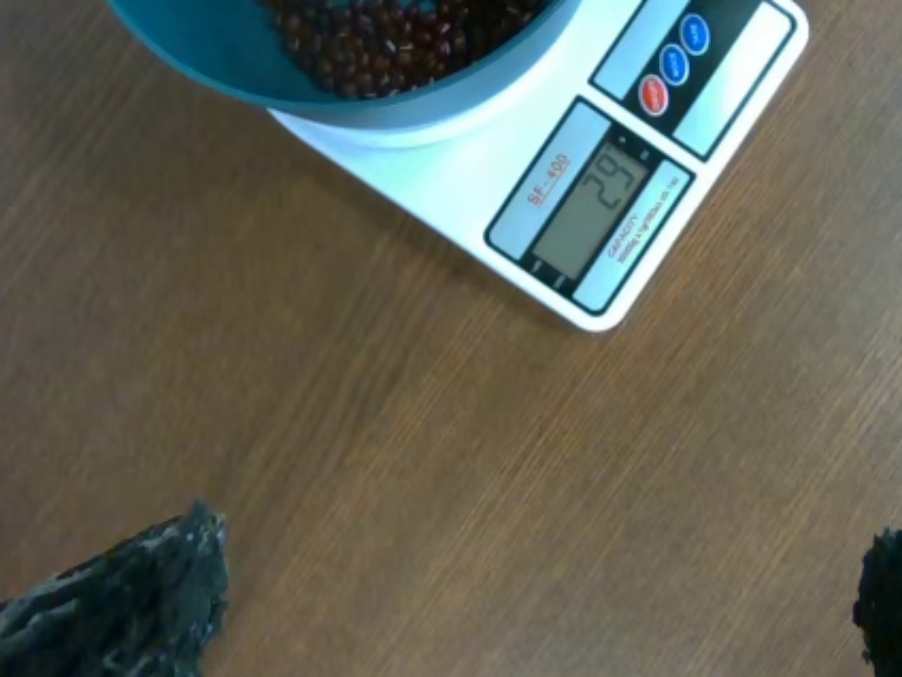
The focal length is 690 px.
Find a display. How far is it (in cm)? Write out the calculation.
Position in the image: (588, 213)
Edges: (553, 265), (627, 156)
Span in the image = sqrt((627 - 553)^2 + (265 - 156)^2) = 132 px
True span: about 5.1 cm
Distance from the camera = focal length * true span / span in the image = 690 * 5.1 / 132 = 26.7 cm
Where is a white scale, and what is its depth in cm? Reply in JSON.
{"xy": [560, 179], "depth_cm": 26.8}
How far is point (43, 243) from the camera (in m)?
0.31
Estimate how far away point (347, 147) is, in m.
0.27
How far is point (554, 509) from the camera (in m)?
0.28
